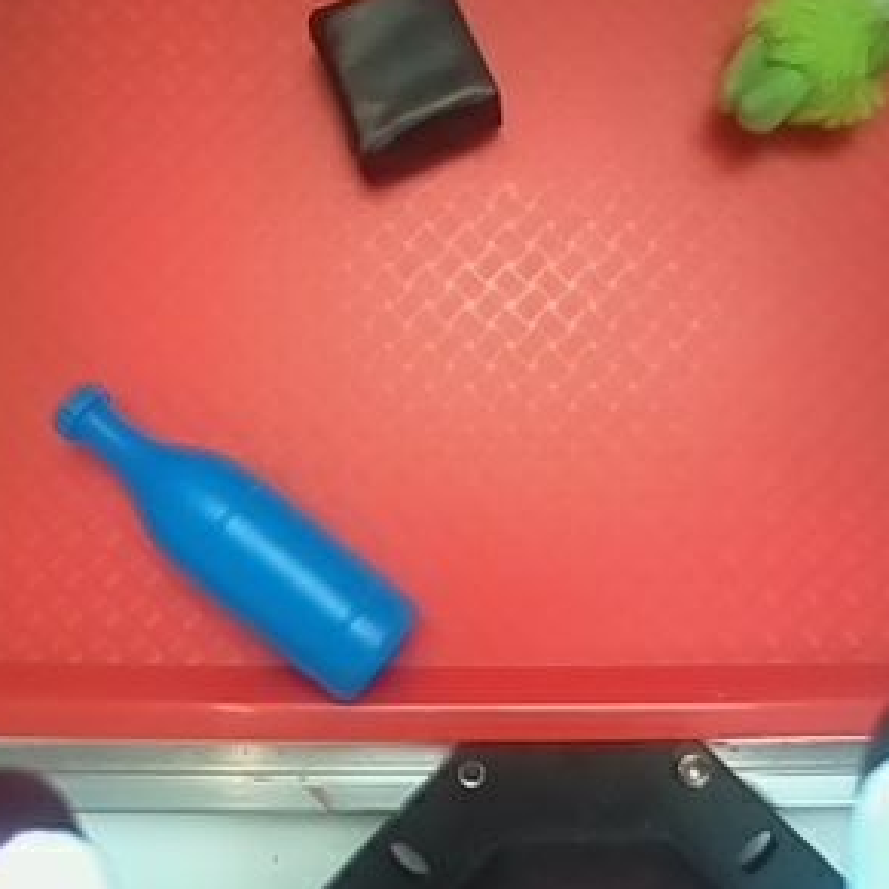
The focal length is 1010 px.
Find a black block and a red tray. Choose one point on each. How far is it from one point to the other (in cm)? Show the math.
Black block: at (401, 62), depth: about 28.0 cm
Red tray: at (795, 496), depth: about 29.2 cm
Offset across the image: about 16.6 cm
Depth offset = 29.2 - 28.0 = 1.2 cm
Distance = sqrt(offset across the image^2 + depth offset^2) = sqrt(16.6^2 + 1.2^2) = 16.6 cm
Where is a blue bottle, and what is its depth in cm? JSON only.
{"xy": [233, 548], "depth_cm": 26.6}
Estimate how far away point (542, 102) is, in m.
0.297
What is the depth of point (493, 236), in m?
0.294
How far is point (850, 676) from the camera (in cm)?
28.4
